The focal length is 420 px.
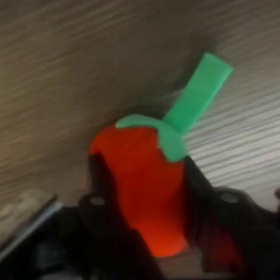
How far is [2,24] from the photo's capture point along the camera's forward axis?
0.155 m

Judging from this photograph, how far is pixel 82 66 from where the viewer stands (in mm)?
167

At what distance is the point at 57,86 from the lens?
172 millimetres

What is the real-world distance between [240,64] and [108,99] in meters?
0.054

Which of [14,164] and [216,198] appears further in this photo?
[14,164]

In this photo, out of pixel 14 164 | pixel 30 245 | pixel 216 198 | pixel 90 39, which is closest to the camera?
pixel 30 245

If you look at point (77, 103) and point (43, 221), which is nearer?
point (43, 221)

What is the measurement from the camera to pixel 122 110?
180mm

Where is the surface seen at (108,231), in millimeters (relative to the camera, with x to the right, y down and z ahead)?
(-8, 24, 110)

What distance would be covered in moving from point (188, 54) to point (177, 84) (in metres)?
0.013

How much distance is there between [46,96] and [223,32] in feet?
0.243

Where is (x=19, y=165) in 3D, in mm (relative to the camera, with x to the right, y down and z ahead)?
(-57, 12, 194)

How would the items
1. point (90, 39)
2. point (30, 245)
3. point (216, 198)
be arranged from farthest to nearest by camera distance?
point (90, 39) → point (216, 198) → point (30, 245)

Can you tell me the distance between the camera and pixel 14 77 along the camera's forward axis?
168mm

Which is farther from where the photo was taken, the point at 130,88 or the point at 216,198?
the point at 130,88

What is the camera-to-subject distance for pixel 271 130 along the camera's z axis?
189mm

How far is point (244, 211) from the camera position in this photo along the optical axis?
0.126 metres

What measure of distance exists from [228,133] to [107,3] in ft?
0.253

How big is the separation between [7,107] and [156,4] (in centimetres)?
7.5

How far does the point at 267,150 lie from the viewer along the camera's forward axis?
19.6 centimetres

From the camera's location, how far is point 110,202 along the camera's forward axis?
0.126 meters

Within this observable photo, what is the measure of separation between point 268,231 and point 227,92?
0.262ft

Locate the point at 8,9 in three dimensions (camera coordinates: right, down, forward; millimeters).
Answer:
(-49, -49, 152)
